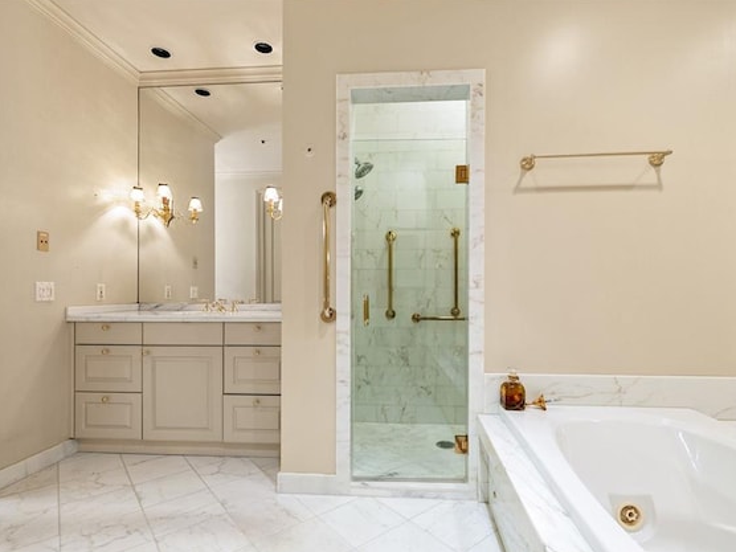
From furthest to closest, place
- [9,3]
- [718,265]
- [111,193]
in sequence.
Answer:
[111,193], [9,3], [718,265]

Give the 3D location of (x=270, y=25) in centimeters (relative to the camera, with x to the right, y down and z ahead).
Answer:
(-57, -148, 236)

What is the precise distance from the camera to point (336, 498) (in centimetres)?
191

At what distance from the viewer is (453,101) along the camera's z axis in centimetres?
202

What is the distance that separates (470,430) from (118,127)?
299 centimetres

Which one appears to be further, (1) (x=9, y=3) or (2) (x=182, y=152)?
(2) (x=182, y=152)

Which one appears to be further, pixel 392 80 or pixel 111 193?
pixel 111 193

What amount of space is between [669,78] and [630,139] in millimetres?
330

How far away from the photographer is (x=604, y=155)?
70.9 inches

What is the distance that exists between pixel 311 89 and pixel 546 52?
3.72 ft

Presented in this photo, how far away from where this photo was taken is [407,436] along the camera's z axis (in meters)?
2.28

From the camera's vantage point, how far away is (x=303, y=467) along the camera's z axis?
1960 mm

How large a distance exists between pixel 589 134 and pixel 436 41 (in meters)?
0.86

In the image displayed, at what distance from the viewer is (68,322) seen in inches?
96.0

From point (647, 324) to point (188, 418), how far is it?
254 cm

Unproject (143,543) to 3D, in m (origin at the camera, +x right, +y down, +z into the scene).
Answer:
(-0.88, 1.05, 1.57)

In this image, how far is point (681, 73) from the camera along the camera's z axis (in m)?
1.79

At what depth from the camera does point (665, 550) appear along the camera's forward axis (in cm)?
135

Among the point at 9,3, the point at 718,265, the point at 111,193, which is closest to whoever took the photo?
the point at 718,265

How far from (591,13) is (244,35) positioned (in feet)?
6.31

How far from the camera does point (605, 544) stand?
872mm

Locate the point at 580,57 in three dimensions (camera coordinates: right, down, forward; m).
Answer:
(1.00, -1.03, 1.84)

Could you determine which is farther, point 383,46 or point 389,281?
point 389,281
